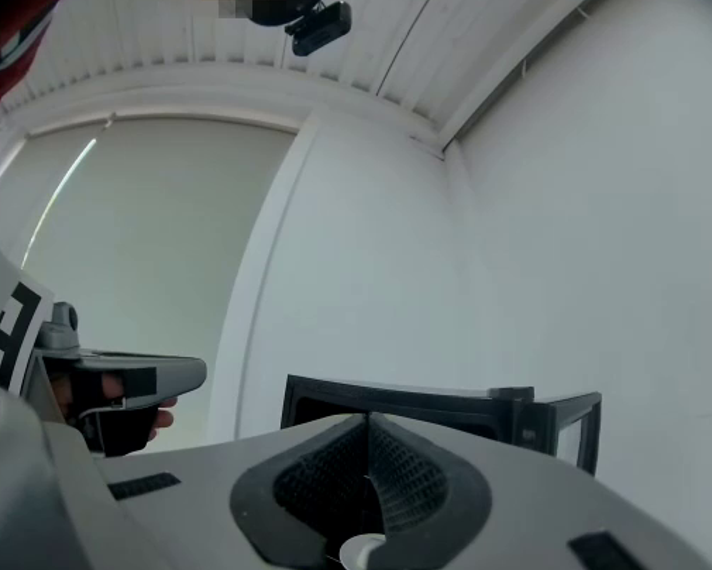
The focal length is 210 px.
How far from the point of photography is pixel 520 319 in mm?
762

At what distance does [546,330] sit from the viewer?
641mm

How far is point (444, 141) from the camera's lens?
1.50 metres

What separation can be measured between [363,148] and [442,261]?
2.810 feet

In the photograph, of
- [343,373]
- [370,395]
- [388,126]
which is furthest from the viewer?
[388,126]

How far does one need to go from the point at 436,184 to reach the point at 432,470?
5.252ft

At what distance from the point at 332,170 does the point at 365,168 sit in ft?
0.70

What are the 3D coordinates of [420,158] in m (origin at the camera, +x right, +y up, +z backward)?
(0.463, 0.934, -1.420)

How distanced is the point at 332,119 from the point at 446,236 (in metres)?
1.10

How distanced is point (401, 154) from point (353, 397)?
5.055 feet

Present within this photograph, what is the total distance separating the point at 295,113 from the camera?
4.154 feet

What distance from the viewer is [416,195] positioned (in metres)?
1.24

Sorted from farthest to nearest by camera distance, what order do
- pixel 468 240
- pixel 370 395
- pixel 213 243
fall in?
pixel 468 240 → pixel 213 243 → pixel 370 395

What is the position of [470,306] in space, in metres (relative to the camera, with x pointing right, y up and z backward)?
(0.580, -0.104, -0.993)

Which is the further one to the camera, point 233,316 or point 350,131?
point 350,131

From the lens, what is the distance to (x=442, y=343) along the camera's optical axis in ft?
3.04

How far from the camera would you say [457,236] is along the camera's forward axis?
121.0 cm

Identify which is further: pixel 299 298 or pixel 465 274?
pixel 465 274

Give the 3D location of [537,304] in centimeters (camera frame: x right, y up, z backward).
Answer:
(74.9, -6.3, -70.8)

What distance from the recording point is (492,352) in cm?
83.5

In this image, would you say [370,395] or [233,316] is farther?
[233,316]

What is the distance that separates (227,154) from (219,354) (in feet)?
4.00

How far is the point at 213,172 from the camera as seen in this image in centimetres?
106.7
